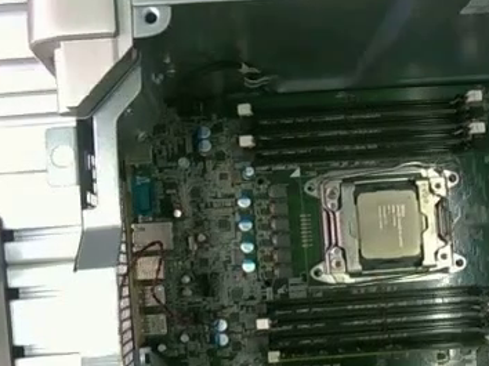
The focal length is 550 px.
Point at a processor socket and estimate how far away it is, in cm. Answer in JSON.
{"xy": [386, 217], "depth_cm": 35.3}
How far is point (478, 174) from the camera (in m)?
0.362
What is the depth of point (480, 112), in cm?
34.6
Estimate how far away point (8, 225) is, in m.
0.374
